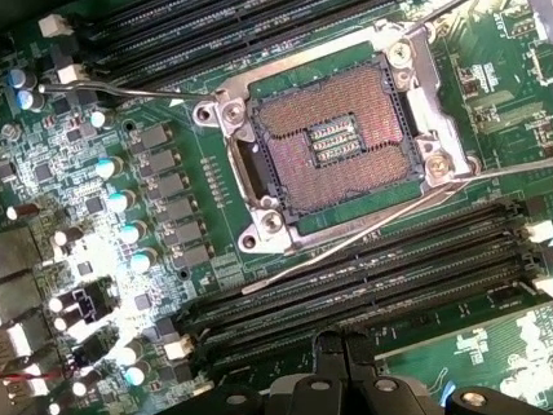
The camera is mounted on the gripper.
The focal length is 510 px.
The actual distance between the spot at pixel 336,195 and the spot at pixel 370,71 is close to 0.05 m.
Going straight from the spot at pixel 278,344 to the spot at pixel 355,278 covers 0.04 m.
Of the two, the spot at pixel 336,195 and the spot at pixel 269,402, the one nearest the camera is the spot at pixel 269,402.
The distance from the spot at pixel 242,207 to the spot at pixel 269,402 is 0.12 m.
The spot at pixel 370,71 sits 0.20 m from the camera.
The spot at pixel 242,207 has a depth from the camera of 0.21 m.
